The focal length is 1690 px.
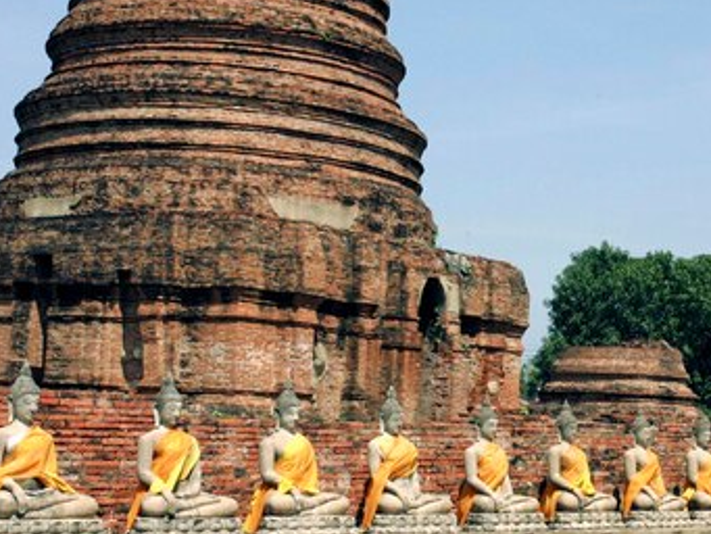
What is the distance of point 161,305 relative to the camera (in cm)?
1727

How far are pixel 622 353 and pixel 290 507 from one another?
22.0m

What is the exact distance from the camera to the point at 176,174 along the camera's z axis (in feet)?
59.4

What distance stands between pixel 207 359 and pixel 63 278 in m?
1.71

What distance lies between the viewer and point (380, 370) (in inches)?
744

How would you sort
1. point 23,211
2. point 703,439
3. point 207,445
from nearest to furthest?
1. point 207,445
2. point 703,439
3. point 23,211

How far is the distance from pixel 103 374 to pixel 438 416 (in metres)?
4.34

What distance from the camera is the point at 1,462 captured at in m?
9.59

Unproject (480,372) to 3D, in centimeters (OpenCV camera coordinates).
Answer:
(157, 133, 2121)

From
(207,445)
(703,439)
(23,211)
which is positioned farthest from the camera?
(23,211)

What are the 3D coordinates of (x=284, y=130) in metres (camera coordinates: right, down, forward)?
(-0.80, -1.55, 19.30)

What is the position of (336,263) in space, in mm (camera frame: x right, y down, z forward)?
(-199, -33, 18105)

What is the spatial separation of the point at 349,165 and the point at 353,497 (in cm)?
726

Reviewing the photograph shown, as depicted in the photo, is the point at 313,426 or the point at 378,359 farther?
the point at 378,359

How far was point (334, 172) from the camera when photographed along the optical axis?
1933 centimetres

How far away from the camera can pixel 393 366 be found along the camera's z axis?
19.1 m

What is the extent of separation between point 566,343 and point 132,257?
36.0 metres

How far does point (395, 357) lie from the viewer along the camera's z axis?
19.1 metres

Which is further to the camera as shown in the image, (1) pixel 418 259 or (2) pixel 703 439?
(1) pixel 418 259

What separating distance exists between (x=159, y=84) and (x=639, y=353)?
51.4ft

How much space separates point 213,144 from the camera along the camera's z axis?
18949 mm

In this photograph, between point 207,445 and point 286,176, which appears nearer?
point 207,445

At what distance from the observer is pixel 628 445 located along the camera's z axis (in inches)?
627
